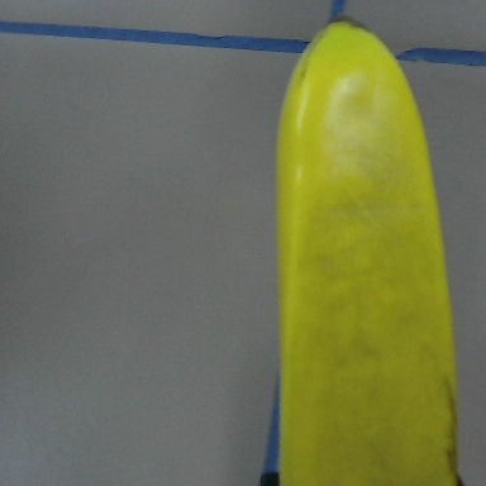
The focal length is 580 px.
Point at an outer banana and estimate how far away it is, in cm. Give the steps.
Location: (368, 429)
Edges: (280, 258), (442, 257)
Size in pixels = sqrt((442 - 280)^2 + (258 - 257)^2) = 162 px
Physical size ≈ 3.7 cm
Depth = focal length * physical size / size in pixels = 580 * 3.7 / 162 = 13.2 cm
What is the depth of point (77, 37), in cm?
48.9
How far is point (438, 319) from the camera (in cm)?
13.1
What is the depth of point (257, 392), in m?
0.42
